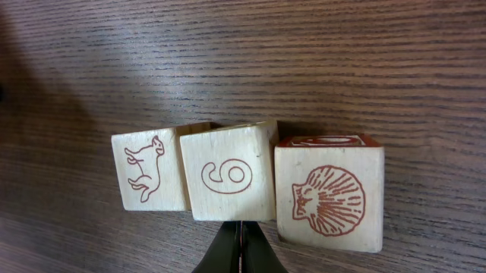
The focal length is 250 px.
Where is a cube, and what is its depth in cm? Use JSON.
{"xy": [329, 167], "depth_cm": 6.7}
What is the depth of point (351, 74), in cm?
9.0
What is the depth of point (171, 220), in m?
0.12
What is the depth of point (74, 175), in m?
0.14
